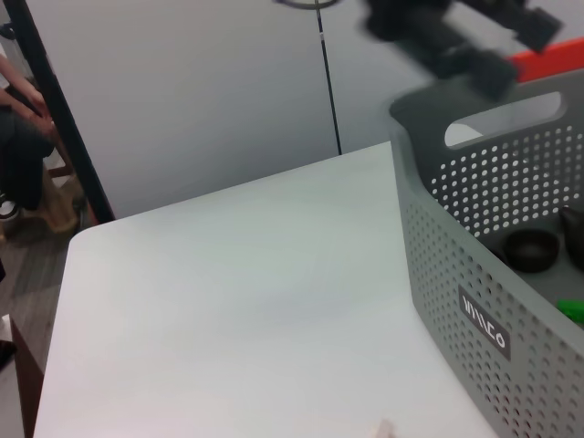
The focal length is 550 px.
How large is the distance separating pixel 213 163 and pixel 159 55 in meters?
0.19

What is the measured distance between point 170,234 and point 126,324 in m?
0.17

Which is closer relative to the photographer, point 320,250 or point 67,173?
point 320,250

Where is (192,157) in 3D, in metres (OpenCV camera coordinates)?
(-0.167, -0.103, 0.879)

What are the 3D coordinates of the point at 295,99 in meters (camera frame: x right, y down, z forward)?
(-0.003, -0.196, 0.879)

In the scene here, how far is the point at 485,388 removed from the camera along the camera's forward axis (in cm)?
37.1

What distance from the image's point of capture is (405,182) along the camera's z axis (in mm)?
391

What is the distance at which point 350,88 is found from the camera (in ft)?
2.90

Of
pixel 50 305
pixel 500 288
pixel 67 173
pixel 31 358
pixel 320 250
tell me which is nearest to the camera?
pixel 500 288

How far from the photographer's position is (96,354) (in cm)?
54.8

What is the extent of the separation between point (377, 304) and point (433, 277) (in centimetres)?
12.6

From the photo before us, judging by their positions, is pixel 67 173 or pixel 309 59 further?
pixel 67 173

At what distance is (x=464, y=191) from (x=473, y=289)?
0.18 meters

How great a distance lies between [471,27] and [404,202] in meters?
0.52

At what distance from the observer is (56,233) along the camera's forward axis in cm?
232.1

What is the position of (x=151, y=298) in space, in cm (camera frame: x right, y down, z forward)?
(-16.0, 8.4, 60.7)

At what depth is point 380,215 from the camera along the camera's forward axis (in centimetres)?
65.6

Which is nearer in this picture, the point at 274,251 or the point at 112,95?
the point at 274,251

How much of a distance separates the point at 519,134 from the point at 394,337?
0.685 ft

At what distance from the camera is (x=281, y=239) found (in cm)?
65.5

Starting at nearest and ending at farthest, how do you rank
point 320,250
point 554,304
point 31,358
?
point 554,304
point 320,250
point 31,358

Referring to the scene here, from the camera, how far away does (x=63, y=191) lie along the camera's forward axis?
2.35m

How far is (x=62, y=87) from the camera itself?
0.79 meters
